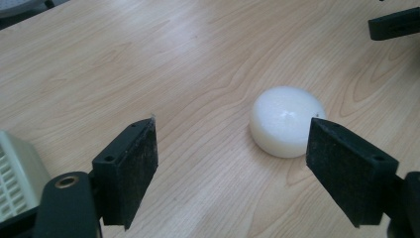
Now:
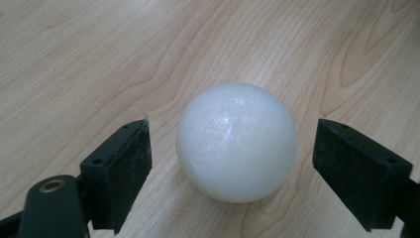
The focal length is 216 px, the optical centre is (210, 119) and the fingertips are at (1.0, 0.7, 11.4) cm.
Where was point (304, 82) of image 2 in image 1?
[328, 96]
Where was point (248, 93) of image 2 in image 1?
[297, 92]
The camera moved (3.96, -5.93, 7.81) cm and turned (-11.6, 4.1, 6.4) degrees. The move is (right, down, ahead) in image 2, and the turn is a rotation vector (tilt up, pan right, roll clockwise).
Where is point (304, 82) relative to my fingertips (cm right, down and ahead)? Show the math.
Match in image 1: (328, 96)
Lens distortion: small
Without the rotation = (328, 96) rotated by (11.6, -4.1, -6.4) degrees = (308, 39)
Parallax in y = 39 - 82 = -43 px
Pixels from centre = 39 - 119 = -80 px
Depth = (focal length * move down - pixels from centre * move ahead) / parallax = (216 * (-5.93) - (-80) * 7.81) / (-43) = (-1280.88 - (-624.8)) / (-43) = -656.08 / (-43) = 15.3 cm
Right of the camera = (x - centre x) * depth / focal length = (304 - 210) * 15.3 / 216 = 6.7 cm
Down from the camera = (y - centre y) * depth / focal length = (82 - 119) * 15.3 / 216 = -2.6 cm
From the fingertips = (right, down, depth) - fingertips = (6.7, -2.6, 15.3) - (1.0, 0.7, 11.4) = (5.7, -3.3, 3.9) cm
Would closing now pinch that exact spot? no
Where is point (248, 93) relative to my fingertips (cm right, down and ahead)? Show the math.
Match in image 1: (297, 92)
Lens distortion: small
Without the rotation = (297, 92) rotated by (11.6, -4.1, -6.4) degrees = (277, 38)
Parallax in y = 38 - 93 = -55 px
Pixels from centre = 38 - 119 = -81 px
Depth = (focal length * move down - pixels from centre * move ahead) / parallax = (216 * (-5.93) - (-81) * 7.81) / (-55) = (-1280.88 - (-632.61)) / (-55) = -648.27 / (-55) = 11.8 cm
Right of the camera = (x - centre x) * depth / focal length = (248 - 210) * 11.8 / 216 = 2.1 cm
Down from the camera = (y - centre y) * depth / focal length = (93 - 119) * 11.8 / 216 = -1.4 cm
From the fingertips = (right, down, depth) - fingertips = (2.1, -1.4, 11.8) - (1.0, 0.7, 11.4) = (1.1, -2.1, 0.4) cm
Would closing now pinch that exact spot? no
